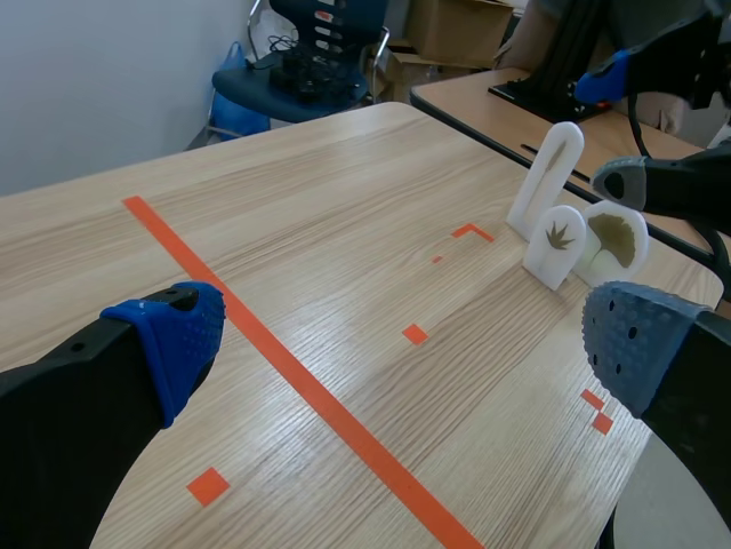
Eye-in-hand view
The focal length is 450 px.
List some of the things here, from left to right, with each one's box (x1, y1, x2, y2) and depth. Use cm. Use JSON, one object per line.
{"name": "blue plastic bag", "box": [211, 41, 271, 141], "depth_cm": 162.7}
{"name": "dark blue chair", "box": [212, 0, 388, 122], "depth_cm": 146.9}
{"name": "cardboard box", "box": [405, 0, 514, 67], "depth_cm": 194.9}
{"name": "black monitor stand", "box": [490, 0, 611, 124], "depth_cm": 96.6}
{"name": "white plastic bookmark", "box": [507, 122, 584, 240], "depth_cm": 51.2}
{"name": "white plastic bookmark", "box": [523, 205, 587, 291], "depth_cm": 49.0}
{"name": "white plastic bookmark", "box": [575, 201, 649, 287], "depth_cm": 49.0}

